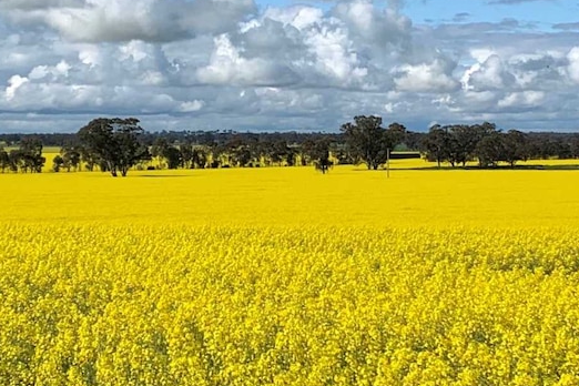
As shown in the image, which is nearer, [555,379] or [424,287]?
[555,379]

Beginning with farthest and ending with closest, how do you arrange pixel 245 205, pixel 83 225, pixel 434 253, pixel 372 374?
pixel 245 205 > pixel 83 225 > pixel 434 253 > pixel 372 374

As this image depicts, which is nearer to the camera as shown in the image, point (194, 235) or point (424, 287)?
point (424, 287)

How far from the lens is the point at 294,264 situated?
58.9ft

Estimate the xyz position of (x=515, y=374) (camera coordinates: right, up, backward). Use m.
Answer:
(2.14, -1.73, -9.00)

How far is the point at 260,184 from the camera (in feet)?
215

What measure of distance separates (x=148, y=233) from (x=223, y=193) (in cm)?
2771

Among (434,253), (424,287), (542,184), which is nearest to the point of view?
(424,287)

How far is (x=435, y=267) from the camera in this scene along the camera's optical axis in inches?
710

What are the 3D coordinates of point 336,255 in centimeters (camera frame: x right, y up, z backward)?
(99, -133, -1982)

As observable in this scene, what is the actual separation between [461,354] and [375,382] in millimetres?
1899

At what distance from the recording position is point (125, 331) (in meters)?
10.7

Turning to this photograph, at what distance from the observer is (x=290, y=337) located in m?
10.1

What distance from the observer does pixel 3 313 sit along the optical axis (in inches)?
465

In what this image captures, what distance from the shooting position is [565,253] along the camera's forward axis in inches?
879

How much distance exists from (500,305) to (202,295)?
4293 millimetres

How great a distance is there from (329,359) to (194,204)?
34.0 m

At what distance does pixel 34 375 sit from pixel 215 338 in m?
2.20

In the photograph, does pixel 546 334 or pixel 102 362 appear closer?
pixel 102 362

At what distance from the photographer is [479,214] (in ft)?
119

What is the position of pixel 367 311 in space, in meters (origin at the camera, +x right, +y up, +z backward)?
(1.00, -1.51, -11.96)

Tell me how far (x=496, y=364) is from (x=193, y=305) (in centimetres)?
488

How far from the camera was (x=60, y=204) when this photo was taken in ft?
142
